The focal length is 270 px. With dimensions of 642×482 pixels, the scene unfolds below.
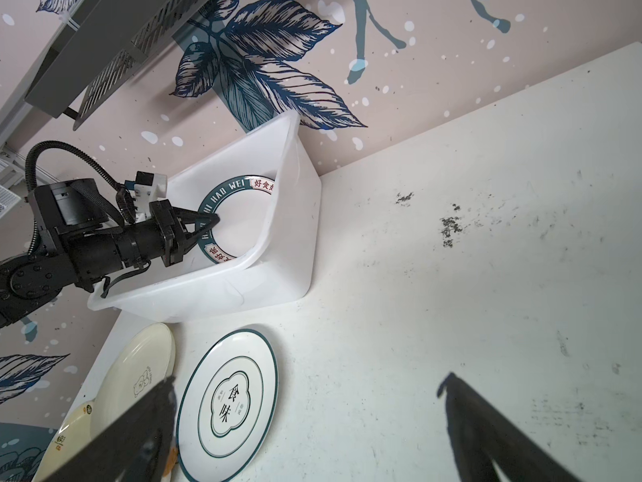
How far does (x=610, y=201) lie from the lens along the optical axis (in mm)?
291

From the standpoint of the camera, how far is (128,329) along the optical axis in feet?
2.123

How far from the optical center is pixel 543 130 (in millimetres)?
376

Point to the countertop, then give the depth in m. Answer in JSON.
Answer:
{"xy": [511, 250], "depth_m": 0.313}

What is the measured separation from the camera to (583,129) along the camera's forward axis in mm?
350

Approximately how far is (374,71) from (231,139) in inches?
12.23

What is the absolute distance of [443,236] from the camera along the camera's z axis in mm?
365

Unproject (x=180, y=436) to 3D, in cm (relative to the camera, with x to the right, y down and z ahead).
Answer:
(-20.4, 26.5, 38.9)

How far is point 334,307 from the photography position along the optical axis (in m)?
0.389

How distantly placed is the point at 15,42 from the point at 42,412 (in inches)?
27.99

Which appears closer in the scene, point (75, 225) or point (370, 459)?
point (370, 459)

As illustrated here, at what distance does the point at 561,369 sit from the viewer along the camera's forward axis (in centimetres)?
24.1

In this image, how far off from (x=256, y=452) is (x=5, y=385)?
0.648 m

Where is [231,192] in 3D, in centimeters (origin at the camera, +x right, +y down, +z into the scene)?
(-18.4, -9.3, 54.7)

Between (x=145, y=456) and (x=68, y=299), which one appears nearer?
(x=145, y=456)

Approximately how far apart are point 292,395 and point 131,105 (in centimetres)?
59.1

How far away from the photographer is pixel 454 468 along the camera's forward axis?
0.786 ft

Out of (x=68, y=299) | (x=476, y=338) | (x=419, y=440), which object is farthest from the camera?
(x=68, y=299)
